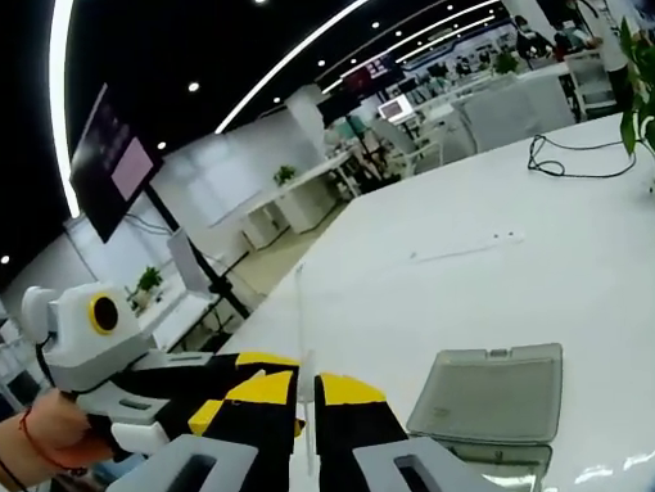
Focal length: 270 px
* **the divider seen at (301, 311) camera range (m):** 0.7
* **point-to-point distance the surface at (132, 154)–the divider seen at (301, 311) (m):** 0.6
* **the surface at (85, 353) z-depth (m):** 0.1
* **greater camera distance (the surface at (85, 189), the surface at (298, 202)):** surface at (298, 202)
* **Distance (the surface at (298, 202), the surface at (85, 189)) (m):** 3.3
